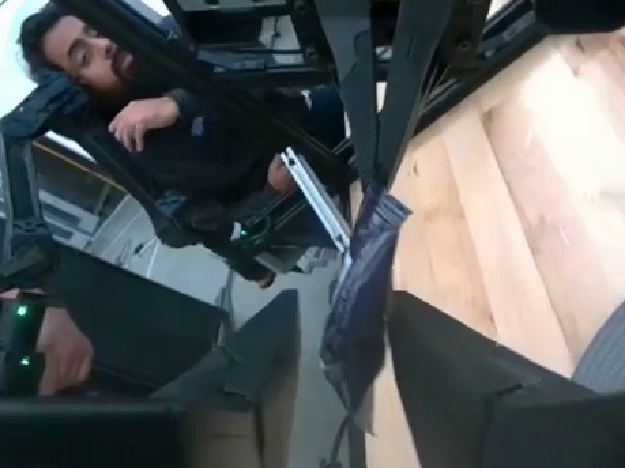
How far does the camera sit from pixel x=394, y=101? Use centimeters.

14.3

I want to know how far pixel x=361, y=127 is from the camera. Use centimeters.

14.5

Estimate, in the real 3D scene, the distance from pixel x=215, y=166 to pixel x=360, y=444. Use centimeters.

46.1

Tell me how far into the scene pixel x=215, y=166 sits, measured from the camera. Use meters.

0.695

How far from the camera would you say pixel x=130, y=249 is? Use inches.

187.7

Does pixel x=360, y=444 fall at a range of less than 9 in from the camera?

no

